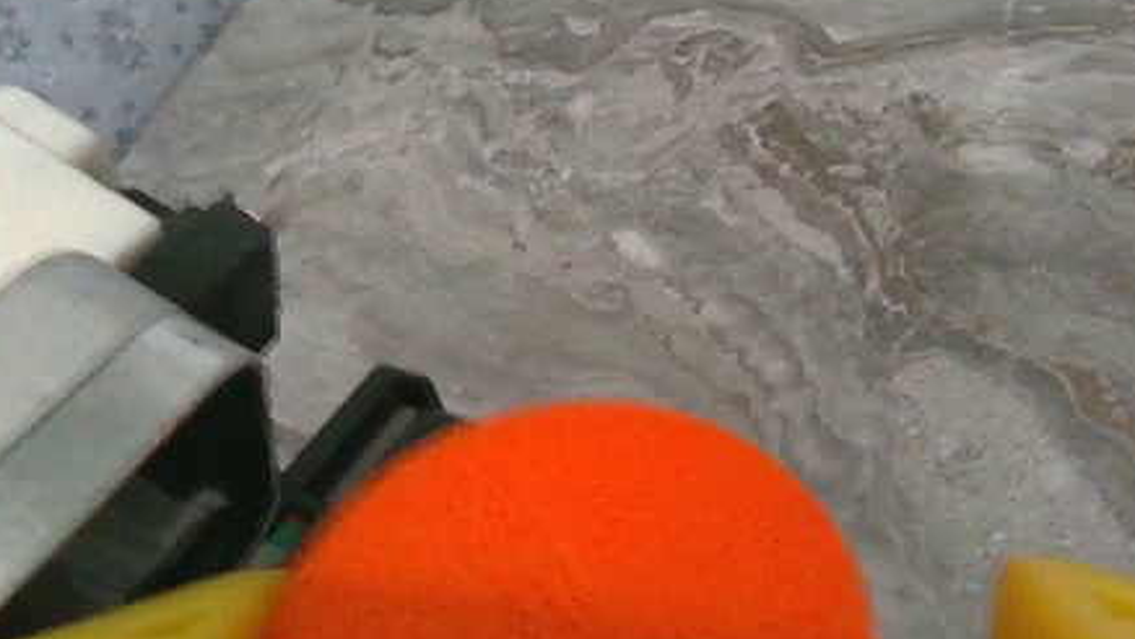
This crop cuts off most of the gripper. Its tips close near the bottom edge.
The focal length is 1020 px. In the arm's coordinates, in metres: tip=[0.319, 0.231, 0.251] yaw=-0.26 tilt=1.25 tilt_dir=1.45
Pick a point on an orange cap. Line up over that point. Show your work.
Orange cap: pixel (577, 635)
Going straight down, the gripper lands at: (648, 616)
Gap right in the picture ≈ 0.002 m
Gap up in the picture ≈ -0.009 m
Picture right, in the arm's axes = (cos(yaw), sin(yaw)) = (cos(-0.26), sin(-0.26)) = (0.966, -0.257)
Picture up, in the arm's axes = (-sin(yaw), cos(yaw)) = (0.257, 0.966)
Move = gap right × picture right + gap up × picture up = 0.002 × (0.966, -0.257) + (-0.009) × (0.257, 0.966) = (0.000, -0.009) m
Target = tip + move = (0.319, 0.231) + (0.000, -0.009) = (0.319, 0.222) m
Distance to move = √(0.000² + (-0.009)²) = 0.009 m
Lined up already (within 0.02 m)? 0.009 < 0.02, so yes
